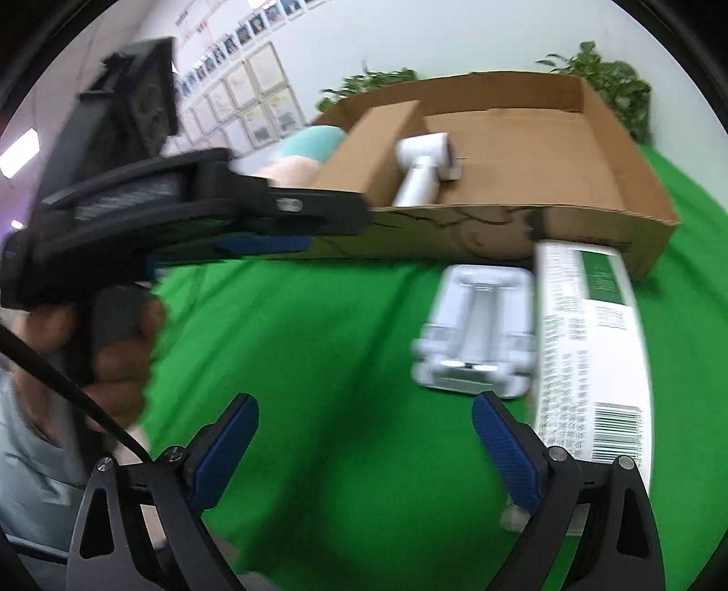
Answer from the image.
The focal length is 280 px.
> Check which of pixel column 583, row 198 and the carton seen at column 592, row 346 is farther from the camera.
pixel column 583, row 198
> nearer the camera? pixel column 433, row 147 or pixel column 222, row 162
pixel column 222, row 162
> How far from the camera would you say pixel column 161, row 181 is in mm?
61 millimetres
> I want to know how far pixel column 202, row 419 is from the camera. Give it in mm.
205 millimetres
